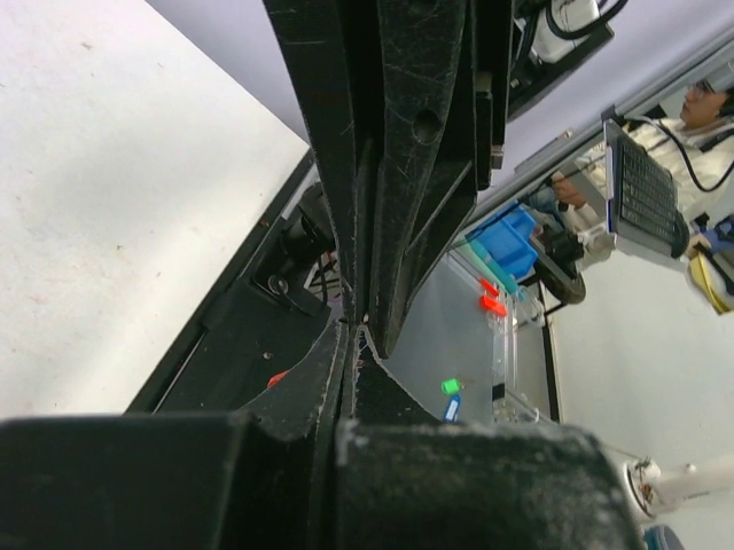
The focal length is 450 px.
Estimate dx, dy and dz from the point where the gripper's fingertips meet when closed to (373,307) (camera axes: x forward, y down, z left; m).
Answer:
(0.007, -0.008, -0.008)

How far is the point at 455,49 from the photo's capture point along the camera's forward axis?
118mm

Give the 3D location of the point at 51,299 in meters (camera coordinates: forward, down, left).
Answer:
(0.426, 0.019, 0.299)

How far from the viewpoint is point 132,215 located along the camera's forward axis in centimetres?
52.4

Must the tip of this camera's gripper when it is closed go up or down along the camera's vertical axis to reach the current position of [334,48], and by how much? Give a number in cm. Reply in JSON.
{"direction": "up", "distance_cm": 8.2}

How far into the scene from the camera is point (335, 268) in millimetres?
704

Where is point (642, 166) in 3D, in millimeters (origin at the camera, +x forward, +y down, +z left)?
(725, -184, -452)

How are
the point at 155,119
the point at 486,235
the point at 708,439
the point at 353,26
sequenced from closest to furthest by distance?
the point at 353,26 < the point at 155,119 < the point at 486,235 < the point at 708,439

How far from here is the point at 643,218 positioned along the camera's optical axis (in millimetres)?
723

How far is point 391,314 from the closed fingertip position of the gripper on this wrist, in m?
0.02

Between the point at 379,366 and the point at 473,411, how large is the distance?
0.73 metres

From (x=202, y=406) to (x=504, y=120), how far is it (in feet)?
1.38

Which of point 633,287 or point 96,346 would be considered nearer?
point 96,346

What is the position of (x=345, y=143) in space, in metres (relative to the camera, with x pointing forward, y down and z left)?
(0.141, -0.042, 0.006)

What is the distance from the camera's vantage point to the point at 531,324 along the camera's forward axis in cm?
112.7

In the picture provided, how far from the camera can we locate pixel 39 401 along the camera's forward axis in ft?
1.25

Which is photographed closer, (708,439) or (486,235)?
(486,235)

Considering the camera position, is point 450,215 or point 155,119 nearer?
point 450,215

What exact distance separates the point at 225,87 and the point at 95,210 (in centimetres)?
35.7

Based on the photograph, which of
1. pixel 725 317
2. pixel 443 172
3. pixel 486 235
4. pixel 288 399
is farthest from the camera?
pixel 725 317

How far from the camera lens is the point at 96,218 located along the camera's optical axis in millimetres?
494

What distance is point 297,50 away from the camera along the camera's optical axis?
13.0cm

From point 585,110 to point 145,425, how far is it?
0.83 m

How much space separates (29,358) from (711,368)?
2536 mm

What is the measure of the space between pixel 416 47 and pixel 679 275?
2.90 meters

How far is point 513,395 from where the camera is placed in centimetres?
84.9

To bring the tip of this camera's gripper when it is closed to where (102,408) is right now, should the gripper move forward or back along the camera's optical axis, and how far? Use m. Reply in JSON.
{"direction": "forward", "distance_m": 0.263}
